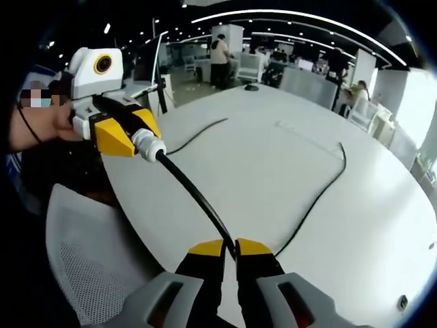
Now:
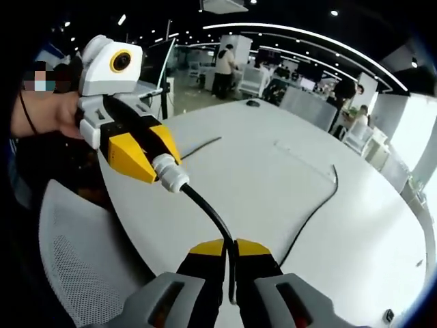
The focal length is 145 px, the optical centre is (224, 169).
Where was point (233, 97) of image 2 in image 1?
[232, 85]
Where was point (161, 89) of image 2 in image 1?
[156, 85]
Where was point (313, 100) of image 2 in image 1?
[313, 80]
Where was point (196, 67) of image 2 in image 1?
[192, 61]
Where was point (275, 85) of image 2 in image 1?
[273, 69]
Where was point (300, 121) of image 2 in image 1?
[301, 102]
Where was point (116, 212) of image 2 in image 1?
[122, 209]
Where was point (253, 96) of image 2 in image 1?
[252, 82]
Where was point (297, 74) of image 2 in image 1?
[294, 56]
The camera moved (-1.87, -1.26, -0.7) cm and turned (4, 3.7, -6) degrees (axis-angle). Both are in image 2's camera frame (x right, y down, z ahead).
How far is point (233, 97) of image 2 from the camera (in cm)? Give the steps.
In image 1: (232, 85)
Lens distortion: too large to triangulate
Depth by eye ≈ 334.8 cm
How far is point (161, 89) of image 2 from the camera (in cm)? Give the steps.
In image 1: (156, 85)
Lens distortion: too large to triangulate
Depth by eye ≈ 50.4 cm
